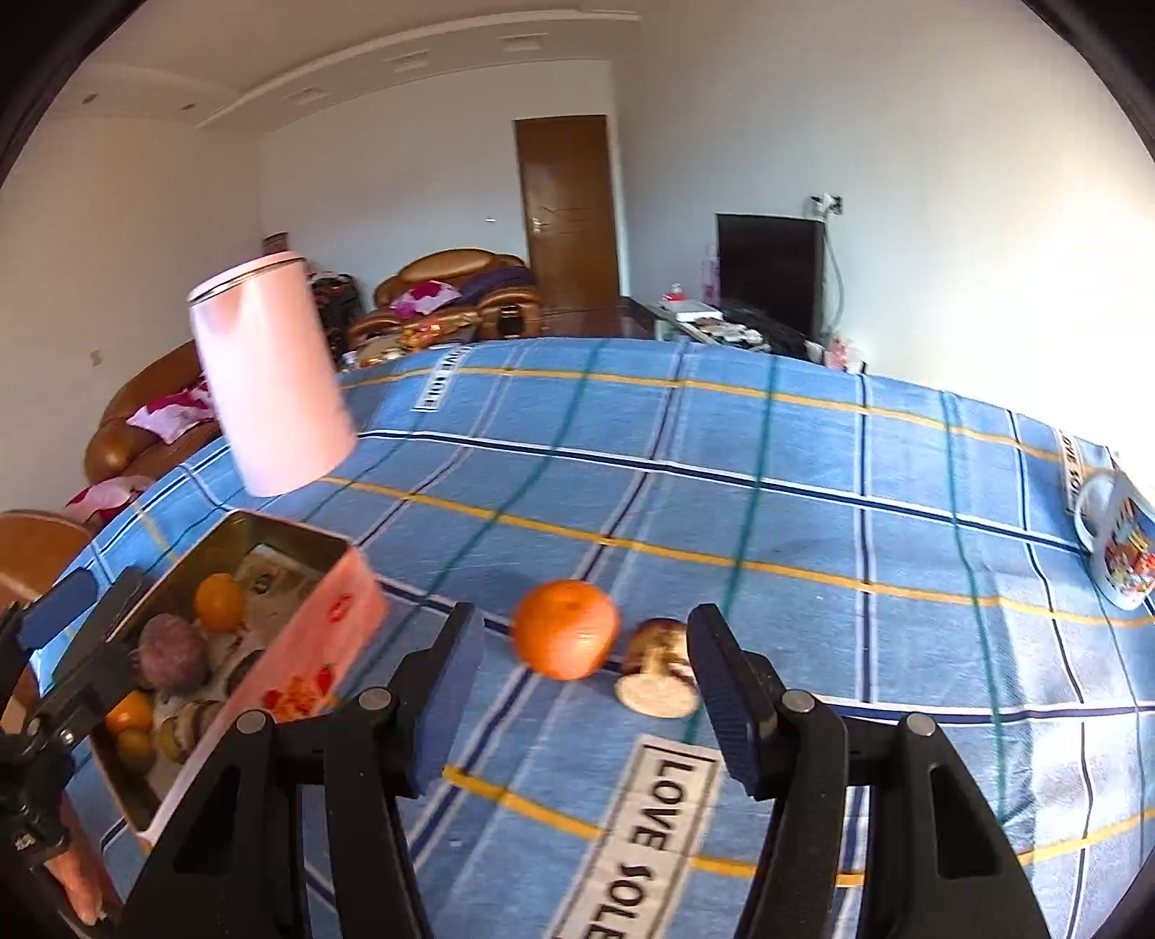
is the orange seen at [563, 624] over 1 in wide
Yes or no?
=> Yes
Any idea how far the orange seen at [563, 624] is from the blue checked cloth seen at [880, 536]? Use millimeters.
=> Close to 209 mm.
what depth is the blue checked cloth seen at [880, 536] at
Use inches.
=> Roughly 9.4 in from the viewpoint.
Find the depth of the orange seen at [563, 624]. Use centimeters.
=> Close to 17.9 cm.
